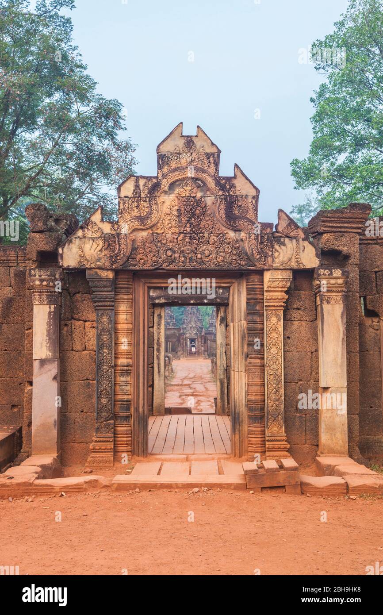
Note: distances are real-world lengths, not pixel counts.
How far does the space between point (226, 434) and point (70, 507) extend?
441 cm

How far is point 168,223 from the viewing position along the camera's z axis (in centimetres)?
639

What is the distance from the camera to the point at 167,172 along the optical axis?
21.0ft

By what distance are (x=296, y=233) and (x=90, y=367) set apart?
3259mm

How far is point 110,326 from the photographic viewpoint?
635 cm

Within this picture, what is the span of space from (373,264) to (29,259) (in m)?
4.87

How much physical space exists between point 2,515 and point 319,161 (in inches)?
583

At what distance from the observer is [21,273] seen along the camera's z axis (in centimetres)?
714

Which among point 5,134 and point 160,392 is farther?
point 5,134

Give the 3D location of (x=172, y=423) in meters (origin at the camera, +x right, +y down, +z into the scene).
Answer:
(-0.41, 2.45, 10.27)

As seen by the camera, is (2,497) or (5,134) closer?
(2,497)

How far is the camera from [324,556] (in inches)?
146

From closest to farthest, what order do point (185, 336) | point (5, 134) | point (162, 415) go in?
point (162, 415), point (5, 134), point (185, 336)

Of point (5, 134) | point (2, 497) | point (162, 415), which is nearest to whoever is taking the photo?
point (2, 497)

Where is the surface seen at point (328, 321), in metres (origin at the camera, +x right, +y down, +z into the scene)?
(1.77, 0.19, 6.30)

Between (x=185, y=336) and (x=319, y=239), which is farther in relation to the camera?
(x=185, y=336)

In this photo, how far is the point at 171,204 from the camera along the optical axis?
641 cm

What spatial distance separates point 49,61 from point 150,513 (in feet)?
46.2

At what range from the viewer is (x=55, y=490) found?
17.6 feet

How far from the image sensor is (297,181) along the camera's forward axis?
16594 millimetres

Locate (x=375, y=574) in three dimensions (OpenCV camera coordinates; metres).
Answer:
(1.31, 1.90, 3.47)

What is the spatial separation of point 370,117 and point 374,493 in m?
13.8

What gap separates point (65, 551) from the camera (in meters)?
3.86
